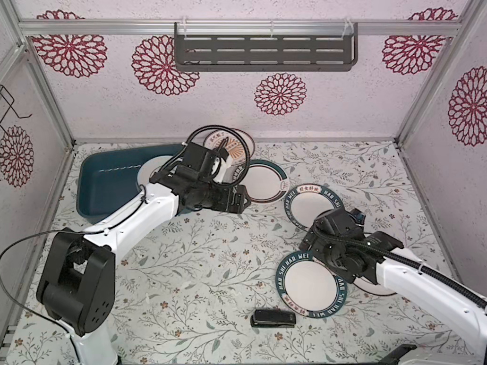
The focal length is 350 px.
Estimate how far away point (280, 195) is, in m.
1.082
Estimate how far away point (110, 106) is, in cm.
116.9
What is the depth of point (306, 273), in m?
0.928
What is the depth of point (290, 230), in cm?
101.3
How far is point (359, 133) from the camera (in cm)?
128.6
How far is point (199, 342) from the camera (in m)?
0.823
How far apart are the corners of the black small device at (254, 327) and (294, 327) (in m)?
0.094
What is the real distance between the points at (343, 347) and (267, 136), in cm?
72.0
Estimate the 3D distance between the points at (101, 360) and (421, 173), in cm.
111.4
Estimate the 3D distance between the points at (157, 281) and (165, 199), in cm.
39.7
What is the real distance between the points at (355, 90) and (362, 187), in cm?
31.8
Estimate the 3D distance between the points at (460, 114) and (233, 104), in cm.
67.1
